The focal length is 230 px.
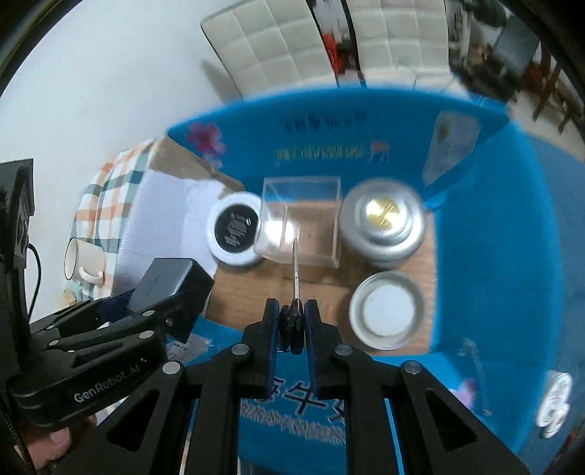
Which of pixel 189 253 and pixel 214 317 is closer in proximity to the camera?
pixel 189 253

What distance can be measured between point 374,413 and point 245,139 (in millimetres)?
180

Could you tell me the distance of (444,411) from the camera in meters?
0.043

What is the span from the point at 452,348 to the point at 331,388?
17.0cm

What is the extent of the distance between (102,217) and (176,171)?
1.099ft

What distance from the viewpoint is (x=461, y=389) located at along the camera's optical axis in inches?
4.81

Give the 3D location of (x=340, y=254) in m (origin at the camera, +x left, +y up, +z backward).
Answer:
(-0.045, -0.007, -0.211)

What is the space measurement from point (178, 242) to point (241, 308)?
0.093 m

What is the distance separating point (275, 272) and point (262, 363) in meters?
0.153

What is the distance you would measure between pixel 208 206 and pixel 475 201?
0.247m

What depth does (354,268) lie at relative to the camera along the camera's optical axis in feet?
0.667

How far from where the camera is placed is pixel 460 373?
0.135 meters

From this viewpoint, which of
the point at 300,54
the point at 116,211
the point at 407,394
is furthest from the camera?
the point at 300,54

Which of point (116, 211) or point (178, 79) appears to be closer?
point (116, 211)

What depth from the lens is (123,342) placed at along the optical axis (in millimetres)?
78

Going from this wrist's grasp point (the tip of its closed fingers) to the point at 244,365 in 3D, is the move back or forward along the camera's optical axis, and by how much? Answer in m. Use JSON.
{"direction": "back", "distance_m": 0.059}

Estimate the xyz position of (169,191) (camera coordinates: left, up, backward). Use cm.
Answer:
(11.2, 5.0, -17.6)

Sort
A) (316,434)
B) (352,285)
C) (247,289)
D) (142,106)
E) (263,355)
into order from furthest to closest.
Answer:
(142,106), (247,289), (352,285), (316,434), (263,355)

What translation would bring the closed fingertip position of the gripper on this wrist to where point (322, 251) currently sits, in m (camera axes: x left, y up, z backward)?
(-0.026, 0.033, -0.084)

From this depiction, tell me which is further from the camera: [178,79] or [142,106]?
[178,79]

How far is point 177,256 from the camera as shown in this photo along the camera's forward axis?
19.0cm

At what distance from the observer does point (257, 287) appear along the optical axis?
225 millimetres

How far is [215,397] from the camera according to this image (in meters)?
0.051

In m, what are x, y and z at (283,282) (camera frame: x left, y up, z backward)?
(0.010, -0.035, -0.219)

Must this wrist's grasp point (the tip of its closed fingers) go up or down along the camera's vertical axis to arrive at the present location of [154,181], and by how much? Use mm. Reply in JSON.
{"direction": "up", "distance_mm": 94}

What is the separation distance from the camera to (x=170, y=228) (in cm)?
18.1

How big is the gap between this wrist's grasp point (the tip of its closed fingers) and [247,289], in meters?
0.110
